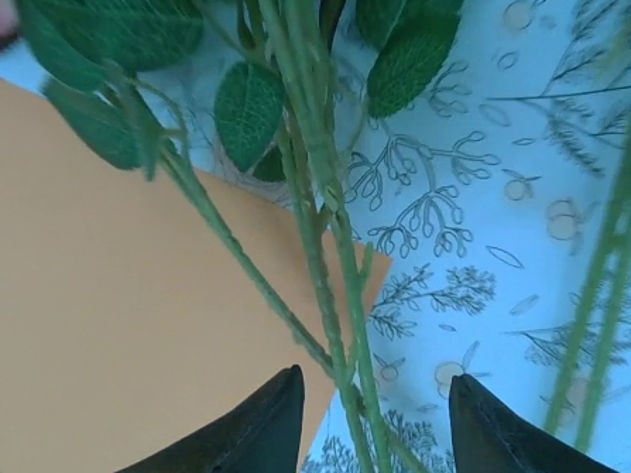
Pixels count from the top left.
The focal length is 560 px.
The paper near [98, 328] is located 14cm from the end effector's fingertips.
